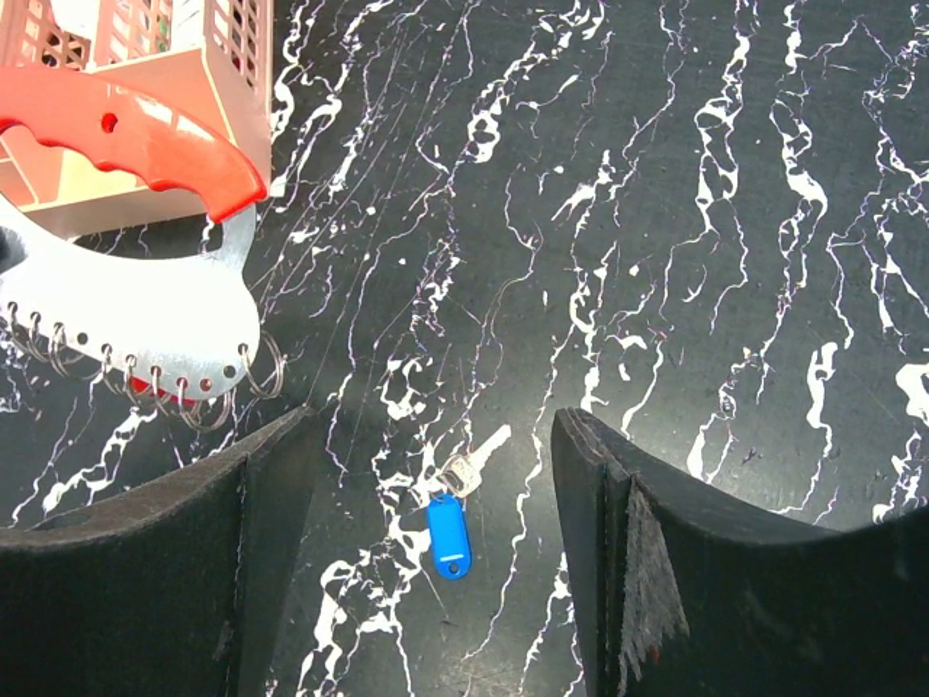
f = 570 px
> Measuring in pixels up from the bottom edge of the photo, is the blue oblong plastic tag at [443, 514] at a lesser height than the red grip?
Yes.
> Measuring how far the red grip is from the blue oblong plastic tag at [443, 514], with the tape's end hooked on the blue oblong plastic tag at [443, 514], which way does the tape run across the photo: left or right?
Left.
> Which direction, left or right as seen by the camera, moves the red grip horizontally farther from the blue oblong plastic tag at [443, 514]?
Left.
